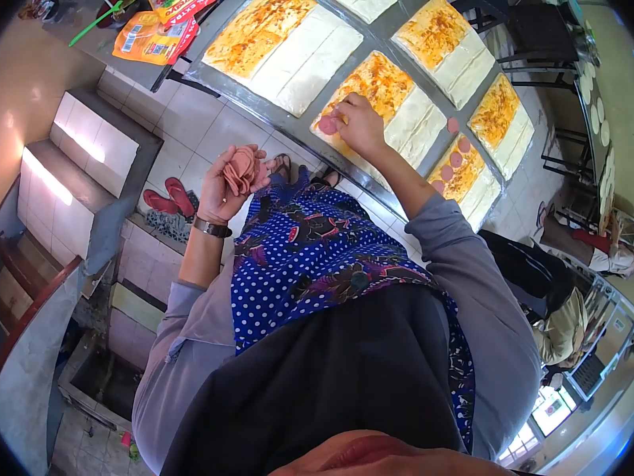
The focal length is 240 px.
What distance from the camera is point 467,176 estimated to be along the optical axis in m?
0.550

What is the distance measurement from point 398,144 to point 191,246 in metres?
0.461

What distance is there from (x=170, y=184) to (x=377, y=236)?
48.51 inches

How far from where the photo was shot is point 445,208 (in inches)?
13.31

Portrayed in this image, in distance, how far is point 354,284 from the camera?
194 millimetres

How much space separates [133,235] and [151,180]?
13.17 inches

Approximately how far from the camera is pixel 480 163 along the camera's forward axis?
21.04 inches

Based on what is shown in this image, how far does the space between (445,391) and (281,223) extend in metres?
0.277

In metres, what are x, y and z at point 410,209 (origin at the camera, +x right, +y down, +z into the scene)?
(0.155, -0.047, 0.380)

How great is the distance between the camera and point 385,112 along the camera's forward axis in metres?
0.457

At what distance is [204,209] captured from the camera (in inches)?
14.09

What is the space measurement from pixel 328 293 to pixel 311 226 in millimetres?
149

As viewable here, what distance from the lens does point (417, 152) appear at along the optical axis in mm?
501

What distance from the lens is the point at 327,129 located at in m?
0.454

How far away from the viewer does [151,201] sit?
117.7cm

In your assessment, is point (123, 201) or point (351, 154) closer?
point (351, 154)

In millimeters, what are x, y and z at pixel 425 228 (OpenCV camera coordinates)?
(173, -15, 361)

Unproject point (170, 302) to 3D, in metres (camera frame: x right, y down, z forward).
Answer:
(-0.247, 0.110, 0.346)

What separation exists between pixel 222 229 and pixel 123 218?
1.190m
